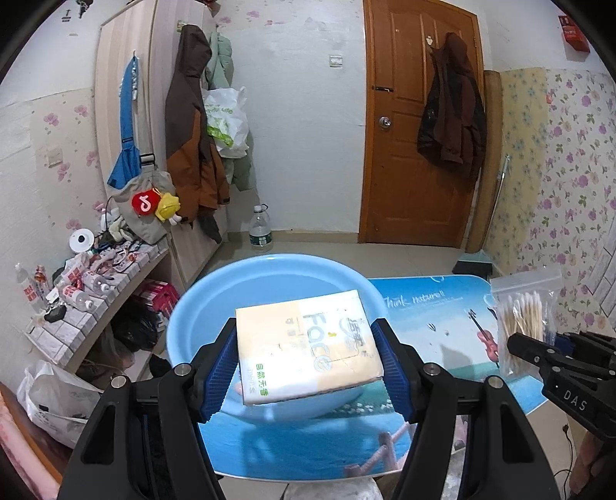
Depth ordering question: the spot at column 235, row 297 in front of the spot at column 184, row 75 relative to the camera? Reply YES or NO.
YES

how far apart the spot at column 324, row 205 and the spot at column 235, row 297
roughly 139.6 cm

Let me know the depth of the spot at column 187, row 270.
Approximately 118.7 cm.

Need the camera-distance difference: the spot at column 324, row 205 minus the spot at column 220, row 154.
The gap is 64.2 cm.

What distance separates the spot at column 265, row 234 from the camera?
It's about 160.1 cm away.

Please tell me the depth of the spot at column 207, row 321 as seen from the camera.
The spot at column 207, row 321 sits about 29.8 cm away.

